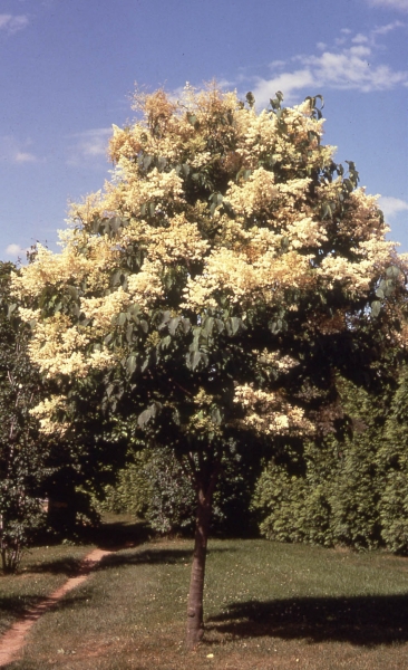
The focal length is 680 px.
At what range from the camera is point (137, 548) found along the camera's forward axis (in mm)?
24484

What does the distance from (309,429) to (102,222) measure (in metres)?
3.81

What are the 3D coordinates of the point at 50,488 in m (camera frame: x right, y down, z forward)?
(-5.65, 5.65, 25.05)

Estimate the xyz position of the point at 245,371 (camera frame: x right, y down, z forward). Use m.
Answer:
(0.50, 0.44, 8.19)

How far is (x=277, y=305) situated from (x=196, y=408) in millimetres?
1684

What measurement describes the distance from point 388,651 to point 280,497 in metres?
15.5

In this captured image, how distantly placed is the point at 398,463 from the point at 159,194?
566 inches

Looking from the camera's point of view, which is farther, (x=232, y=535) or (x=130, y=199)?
(x=232, y=535)

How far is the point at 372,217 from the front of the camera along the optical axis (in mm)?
9266

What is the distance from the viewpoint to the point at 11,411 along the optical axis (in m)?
18.4

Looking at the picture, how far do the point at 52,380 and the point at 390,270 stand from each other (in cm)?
468

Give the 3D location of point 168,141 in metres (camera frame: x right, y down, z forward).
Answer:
(-0.48, -2.65, 9.30)

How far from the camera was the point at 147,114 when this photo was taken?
31.2 ft

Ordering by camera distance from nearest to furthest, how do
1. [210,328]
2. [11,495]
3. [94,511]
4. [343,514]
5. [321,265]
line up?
[210,328] → [321,265] → [11,495] → [343,514] → [94,511]

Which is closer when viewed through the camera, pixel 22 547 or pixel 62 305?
pixel 62 305

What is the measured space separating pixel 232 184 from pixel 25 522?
12.9m

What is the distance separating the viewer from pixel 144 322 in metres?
7.65

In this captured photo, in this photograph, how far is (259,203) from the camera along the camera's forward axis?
872cm

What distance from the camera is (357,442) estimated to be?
69.6ft

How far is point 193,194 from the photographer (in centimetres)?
951

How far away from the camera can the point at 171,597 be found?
1436 centimetres

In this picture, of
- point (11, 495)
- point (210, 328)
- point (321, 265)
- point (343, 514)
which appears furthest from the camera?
point (343, 514)

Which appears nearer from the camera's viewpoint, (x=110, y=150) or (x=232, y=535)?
(x=110, y=150)
